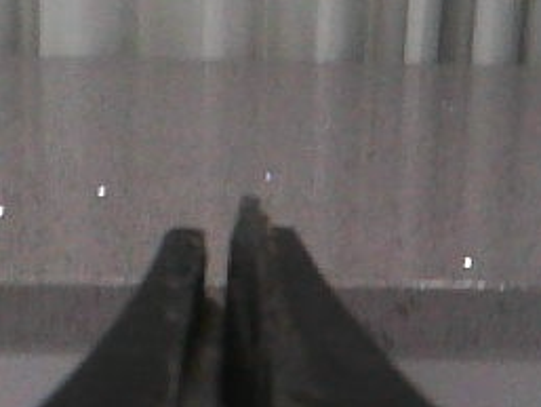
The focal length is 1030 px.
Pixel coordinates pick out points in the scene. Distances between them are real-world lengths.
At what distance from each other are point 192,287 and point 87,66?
1046 millimetres

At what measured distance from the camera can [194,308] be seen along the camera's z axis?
0.352ft

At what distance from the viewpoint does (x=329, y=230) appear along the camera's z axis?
0.670 meters

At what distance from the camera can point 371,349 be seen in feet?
0.315

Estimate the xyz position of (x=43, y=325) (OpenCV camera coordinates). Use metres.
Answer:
(-0.128, 0.068, 0.593)

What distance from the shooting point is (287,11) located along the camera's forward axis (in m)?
1.199

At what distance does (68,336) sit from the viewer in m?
0.597

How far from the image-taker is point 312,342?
96 mm

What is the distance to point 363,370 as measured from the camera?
0.300ft

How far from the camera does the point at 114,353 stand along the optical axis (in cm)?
9.4

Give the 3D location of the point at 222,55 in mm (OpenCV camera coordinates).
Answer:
(-56, -170, 1187)

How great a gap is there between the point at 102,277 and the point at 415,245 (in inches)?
7.69

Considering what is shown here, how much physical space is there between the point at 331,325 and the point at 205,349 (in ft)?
0.048

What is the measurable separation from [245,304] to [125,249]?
519mm

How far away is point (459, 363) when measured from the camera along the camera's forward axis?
62.2 centimetres

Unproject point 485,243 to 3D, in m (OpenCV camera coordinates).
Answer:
(0.134, 0.024, 0.660)

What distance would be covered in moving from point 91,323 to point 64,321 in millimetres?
15
